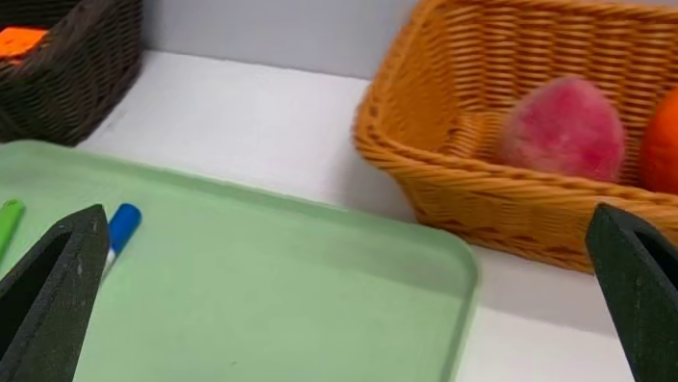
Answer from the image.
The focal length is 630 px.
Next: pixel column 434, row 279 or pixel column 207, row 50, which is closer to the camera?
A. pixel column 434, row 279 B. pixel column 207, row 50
A
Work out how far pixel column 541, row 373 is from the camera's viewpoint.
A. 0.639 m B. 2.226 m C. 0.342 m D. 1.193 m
C
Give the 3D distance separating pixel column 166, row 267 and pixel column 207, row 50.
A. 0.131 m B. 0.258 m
B
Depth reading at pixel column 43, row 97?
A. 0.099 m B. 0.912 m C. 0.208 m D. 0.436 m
D
